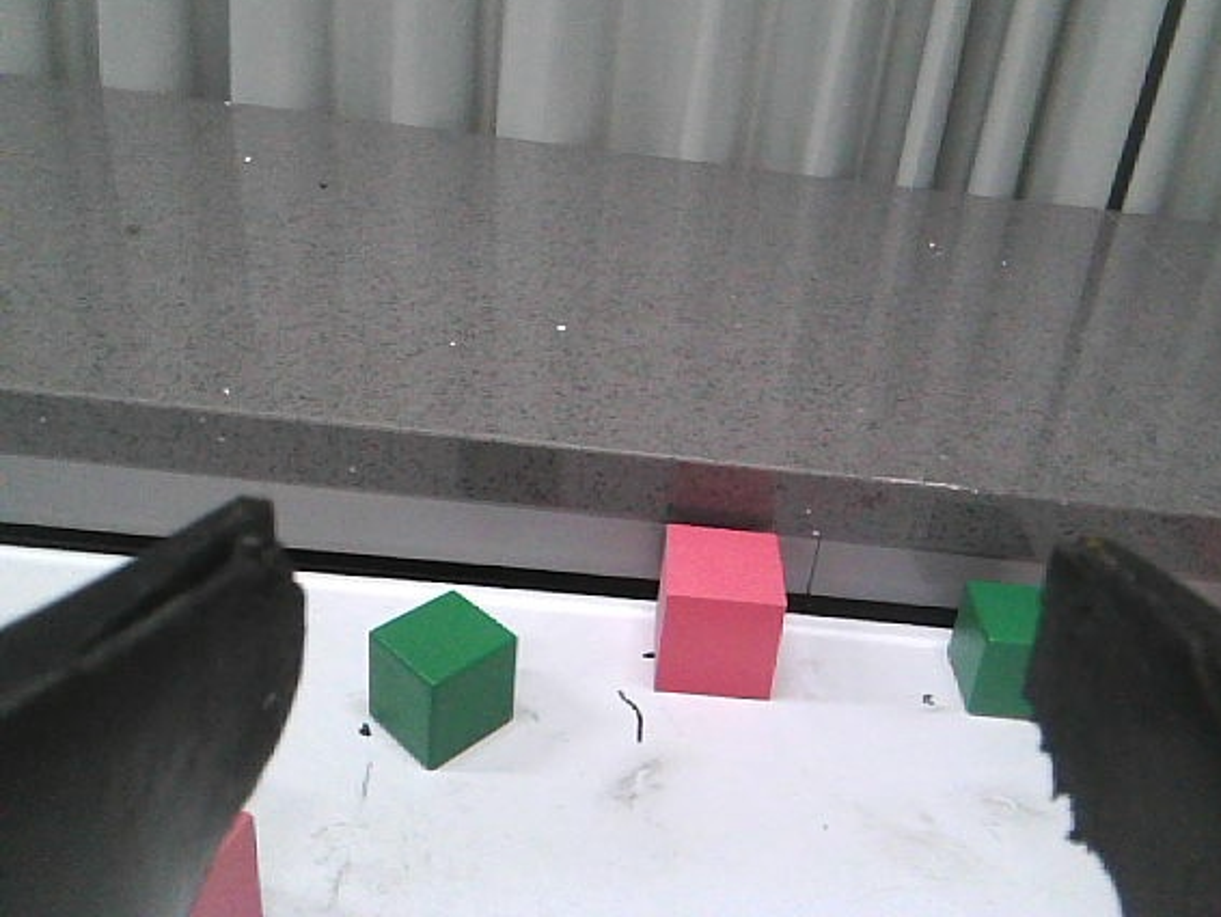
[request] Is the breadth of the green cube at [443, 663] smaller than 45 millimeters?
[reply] no
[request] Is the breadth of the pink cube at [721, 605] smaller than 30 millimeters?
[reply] no
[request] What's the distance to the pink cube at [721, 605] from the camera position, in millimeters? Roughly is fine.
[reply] I'd estimate 506 millimeters.
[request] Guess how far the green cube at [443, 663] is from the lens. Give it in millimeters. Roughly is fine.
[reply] 461 millimeters from the camera.
